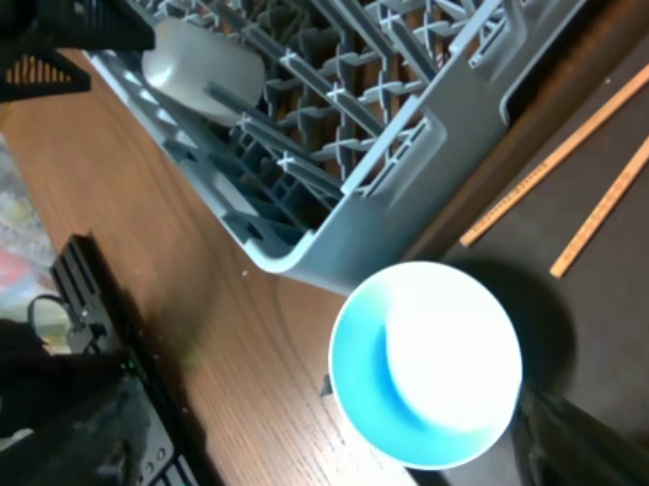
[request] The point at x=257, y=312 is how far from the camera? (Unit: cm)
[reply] 41.0 cm
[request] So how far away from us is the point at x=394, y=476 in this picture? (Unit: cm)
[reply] 32.1 cm
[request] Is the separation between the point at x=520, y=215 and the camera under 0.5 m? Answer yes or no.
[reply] yes
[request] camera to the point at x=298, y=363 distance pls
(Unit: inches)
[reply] 14.9 in
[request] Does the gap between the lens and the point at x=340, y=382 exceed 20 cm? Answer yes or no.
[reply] yes
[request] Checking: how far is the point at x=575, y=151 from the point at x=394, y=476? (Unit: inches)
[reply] 9.7 in
